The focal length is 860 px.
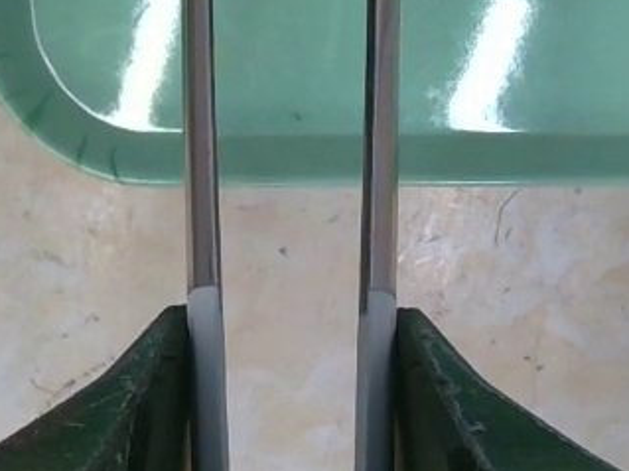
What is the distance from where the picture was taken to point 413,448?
0.110 metres

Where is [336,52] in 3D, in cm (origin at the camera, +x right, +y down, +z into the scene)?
(0.6, -5.2, 23.9)

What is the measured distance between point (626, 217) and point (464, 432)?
19.1cm

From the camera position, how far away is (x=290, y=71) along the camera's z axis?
0.240m

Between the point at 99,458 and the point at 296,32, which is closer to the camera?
the point at 99,458

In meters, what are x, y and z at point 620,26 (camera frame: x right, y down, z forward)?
(0.087, -0.059, 0.239)

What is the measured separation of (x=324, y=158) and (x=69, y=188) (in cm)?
7.6

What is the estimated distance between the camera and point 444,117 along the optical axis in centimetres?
24.6

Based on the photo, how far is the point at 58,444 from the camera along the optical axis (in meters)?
0.087

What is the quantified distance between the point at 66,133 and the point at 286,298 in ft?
0.272

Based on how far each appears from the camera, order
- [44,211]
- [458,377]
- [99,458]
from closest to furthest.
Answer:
[99,458], [458,377], [44,211]

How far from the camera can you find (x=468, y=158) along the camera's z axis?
0.243m

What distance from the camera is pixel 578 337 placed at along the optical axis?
273 mm

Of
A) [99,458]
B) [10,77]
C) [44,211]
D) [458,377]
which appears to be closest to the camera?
[99,458]

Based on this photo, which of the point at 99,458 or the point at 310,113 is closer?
the point at 99,458

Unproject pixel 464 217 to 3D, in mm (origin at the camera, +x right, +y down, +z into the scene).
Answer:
(46, -6, 260)

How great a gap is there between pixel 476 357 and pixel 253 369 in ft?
0.234

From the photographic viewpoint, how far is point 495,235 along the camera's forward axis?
262 millimetres

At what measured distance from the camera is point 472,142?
246 millimetres

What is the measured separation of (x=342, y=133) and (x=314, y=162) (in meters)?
0.013

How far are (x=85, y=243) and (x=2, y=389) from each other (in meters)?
0.057

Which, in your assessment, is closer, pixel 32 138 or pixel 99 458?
pixel 99 458

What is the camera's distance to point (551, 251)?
264 millimetres
